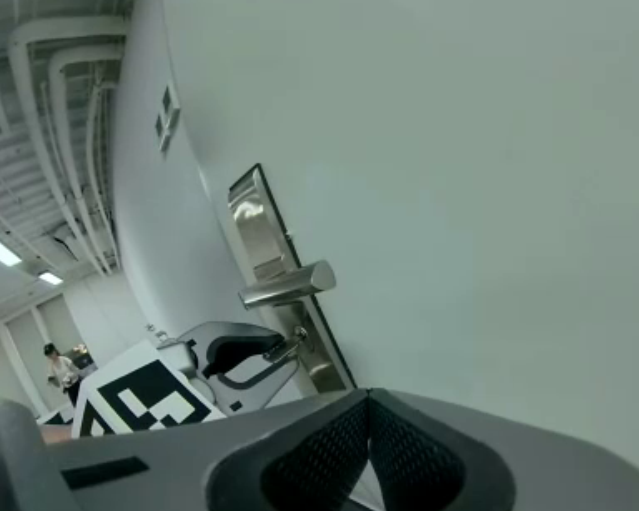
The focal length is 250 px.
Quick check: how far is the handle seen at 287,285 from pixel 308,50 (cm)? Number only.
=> 20.4
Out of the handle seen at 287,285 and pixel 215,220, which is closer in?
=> handle seen at 287,285
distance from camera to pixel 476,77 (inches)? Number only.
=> 4.8
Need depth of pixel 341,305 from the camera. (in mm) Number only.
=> 260
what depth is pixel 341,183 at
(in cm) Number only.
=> 21.3
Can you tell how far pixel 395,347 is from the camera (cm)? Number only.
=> 23.1
